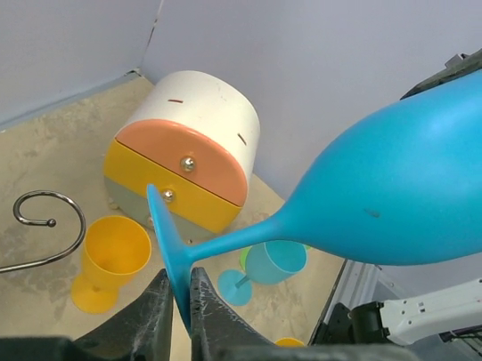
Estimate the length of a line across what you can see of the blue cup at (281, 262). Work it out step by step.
True size ≈ 9.9 cm
Edge pixels: (245, 262), (306, 262)
Apparent size = 306 − 245 = 61 px
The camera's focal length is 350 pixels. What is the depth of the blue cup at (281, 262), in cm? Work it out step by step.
Distance = focal length × true size / apparent size = 350 × 9.9 / 61 = 56.8 cm
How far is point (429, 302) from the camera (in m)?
0.528
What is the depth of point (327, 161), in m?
0.158
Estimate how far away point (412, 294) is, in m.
0.879
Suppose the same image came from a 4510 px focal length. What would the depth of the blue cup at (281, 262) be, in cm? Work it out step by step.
Distance = focal length × true size / apparent size = 4510 × 9.9 / 61 = 732.0 cm
